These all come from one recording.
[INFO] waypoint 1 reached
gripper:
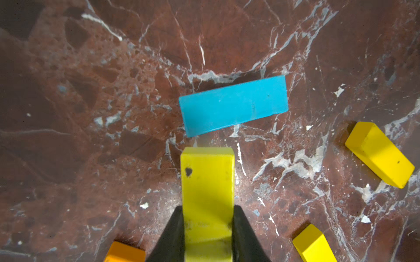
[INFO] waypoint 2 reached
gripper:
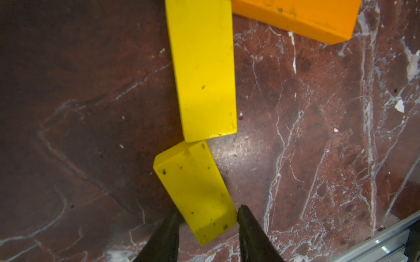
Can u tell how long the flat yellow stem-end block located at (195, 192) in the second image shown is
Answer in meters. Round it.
0.06 m.
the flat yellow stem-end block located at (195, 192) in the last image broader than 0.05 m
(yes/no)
No.
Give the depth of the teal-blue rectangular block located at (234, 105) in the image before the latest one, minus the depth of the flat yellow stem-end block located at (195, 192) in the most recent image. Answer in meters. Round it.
0.03 m.
